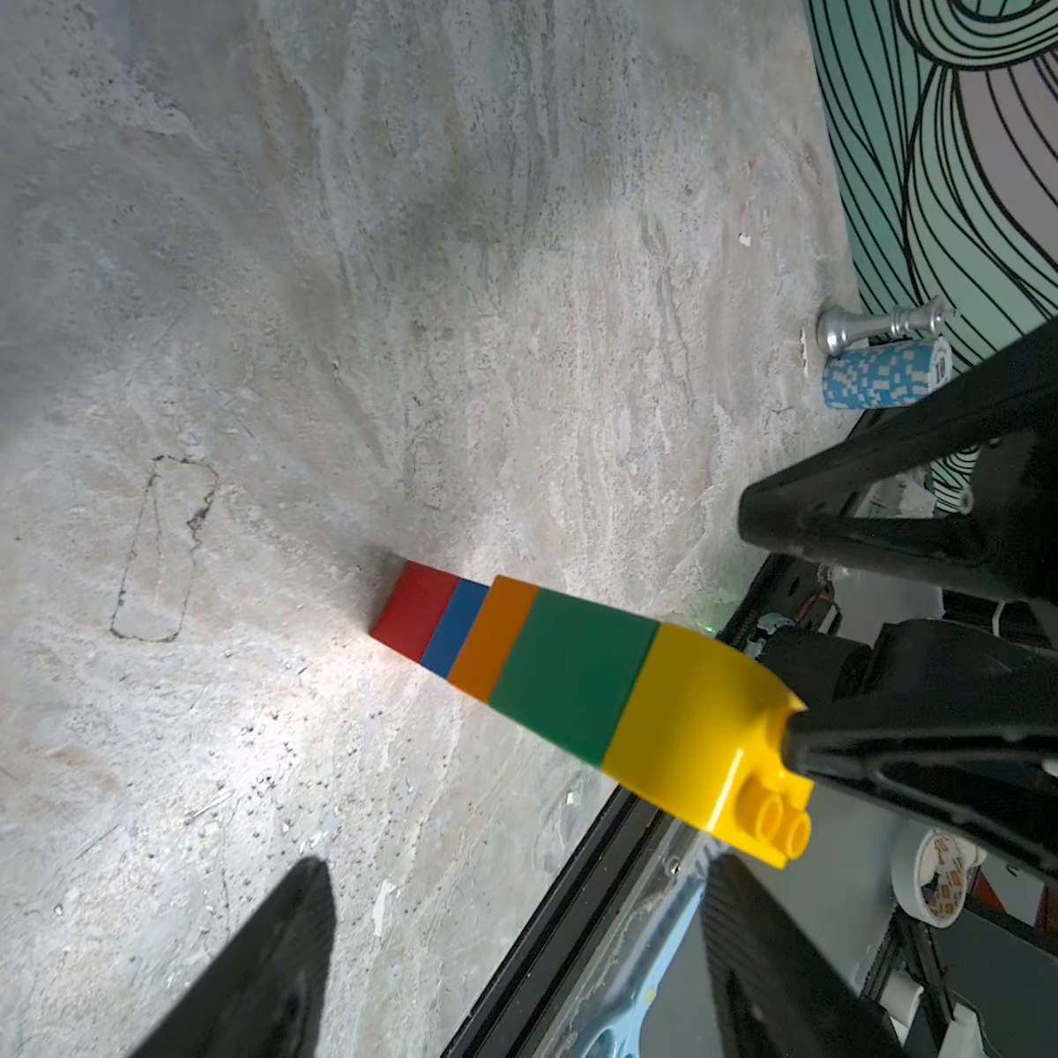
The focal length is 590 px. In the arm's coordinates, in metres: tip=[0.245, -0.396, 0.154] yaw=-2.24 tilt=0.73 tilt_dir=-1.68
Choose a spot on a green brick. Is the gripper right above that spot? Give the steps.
Green brick: at (578, 655)
Spot straight below the gripper: (267, 655)
Gap right in the image ~ 0.039 m
Gap up in the image ~ 0.020 m
Image right, in the arm's axes = (cos(yaw), sin(yaw)) = (cos(-2.24), sin(-2.24)) = (-0.620, -0.784)
Image up, in the arm's axes = (-sin(yaw), cos(yaw)) = (0.784, -0.620)
Move = gap right * image right + gap up * image up = 0.039 * (-0.620, -0.784) + 0.020 * (0.784, -0.620) = (-0.009, -0.043) m
New position = tip + move = (0.245, -0.396) + (-0.009, -0.043) = (0.236, -0.439) m
Distance to move = sqrt((-0.009)**2 + (-0.043)**2) = 0.044 m
Lined up (within 0.02 m)? 0.044 >= 0.02, so no
